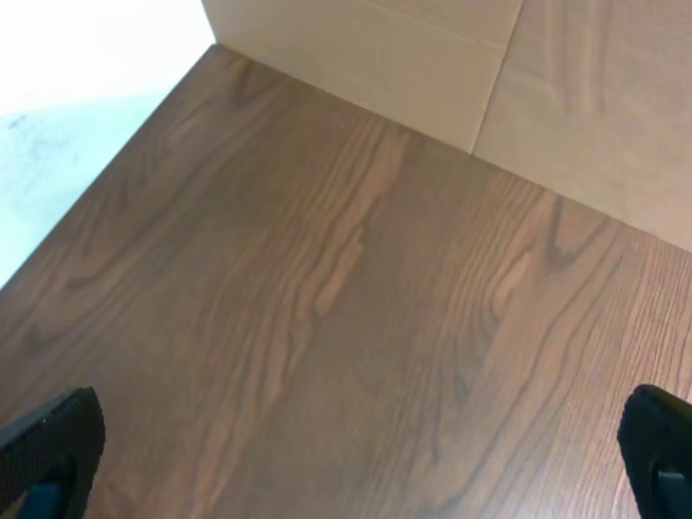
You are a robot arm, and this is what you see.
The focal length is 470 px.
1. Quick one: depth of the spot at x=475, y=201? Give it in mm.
The spot at x=475, y=201 sits about 581mm away.
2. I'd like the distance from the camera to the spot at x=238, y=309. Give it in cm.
Roughly 54.6cm.
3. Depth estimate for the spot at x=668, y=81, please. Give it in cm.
Somewhere near 37.7cm.
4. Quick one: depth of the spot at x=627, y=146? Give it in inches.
Maybe 18.0in.
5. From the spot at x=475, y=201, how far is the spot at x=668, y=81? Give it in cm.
Somewhere around 24.3cm.
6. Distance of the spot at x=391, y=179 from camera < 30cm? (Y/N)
N
